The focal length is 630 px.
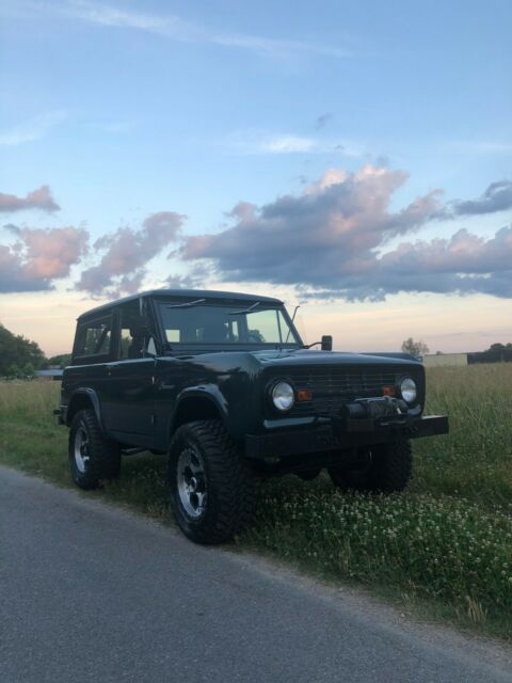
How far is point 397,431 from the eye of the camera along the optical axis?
5039 millimetres

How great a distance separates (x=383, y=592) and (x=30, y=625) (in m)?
2.06

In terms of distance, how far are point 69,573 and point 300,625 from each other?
1.79 m

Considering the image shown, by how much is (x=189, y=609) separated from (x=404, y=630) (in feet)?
4.03

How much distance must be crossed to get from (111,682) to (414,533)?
2293 mm

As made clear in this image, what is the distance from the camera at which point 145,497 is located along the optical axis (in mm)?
6441

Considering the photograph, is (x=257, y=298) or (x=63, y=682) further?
(x=257, y=298)

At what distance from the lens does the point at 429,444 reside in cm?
781

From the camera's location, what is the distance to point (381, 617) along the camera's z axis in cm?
354

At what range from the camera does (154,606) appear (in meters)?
3.75

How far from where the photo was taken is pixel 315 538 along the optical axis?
467 cm

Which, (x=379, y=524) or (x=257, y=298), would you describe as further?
(x=257, y=298)

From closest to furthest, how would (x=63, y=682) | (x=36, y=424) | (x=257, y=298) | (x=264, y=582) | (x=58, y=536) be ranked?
1. (x=63, y=682)
2. (x=264, y=582)
3. (x=58, y=536)
4. (x=257, y=298)
5. (x=36, y=424)

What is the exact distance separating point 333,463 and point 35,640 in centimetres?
270

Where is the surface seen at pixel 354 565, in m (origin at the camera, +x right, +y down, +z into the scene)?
(0.65, 1.47, 4.17)

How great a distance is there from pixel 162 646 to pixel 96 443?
389 centimetres

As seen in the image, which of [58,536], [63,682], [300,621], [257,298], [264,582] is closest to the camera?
[63,682]

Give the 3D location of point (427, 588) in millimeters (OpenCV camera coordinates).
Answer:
(1028, 1483, 3799)

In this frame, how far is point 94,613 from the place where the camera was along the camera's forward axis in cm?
367

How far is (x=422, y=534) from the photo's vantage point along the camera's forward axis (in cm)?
433

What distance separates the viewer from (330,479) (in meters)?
7.05

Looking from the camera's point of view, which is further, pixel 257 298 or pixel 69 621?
pixel 257 298

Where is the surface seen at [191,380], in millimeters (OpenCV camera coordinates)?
(-528, 319, 5180)
